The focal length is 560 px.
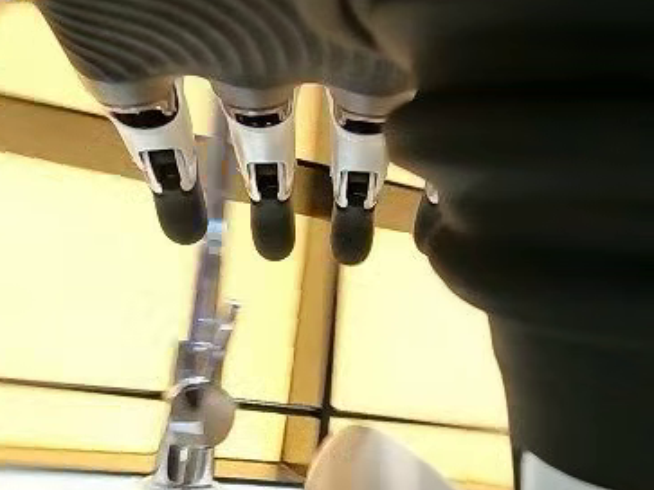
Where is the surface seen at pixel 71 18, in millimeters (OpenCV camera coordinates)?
(-35, -31, 84)

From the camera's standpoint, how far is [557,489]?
7.3 centimetres

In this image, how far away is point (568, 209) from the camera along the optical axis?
57 mm

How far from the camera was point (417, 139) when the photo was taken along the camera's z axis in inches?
2.49

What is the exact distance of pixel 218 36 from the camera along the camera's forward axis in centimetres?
8.4

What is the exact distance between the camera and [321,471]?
18.4 centimetres

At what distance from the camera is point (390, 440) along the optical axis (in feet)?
0.608

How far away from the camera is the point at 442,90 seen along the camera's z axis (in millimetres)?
61

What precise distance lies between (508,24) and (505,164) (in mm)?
12

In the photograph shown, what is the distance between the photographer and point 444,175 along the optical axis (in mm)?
64

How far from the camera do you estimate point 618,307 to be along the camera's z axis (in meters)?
0.057

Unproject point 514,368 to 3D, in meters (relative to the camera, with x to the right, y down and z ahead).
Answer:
(0.024, 0.016, 0.070)

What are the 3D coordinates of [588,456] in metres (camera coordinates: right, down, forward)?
(0.033, 0.026, 0.068)

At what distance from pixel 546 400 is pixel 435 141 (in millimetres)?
34

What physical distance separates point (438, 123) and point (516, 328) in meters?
0.025

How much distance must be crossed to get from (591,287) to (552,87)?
0.020 metres
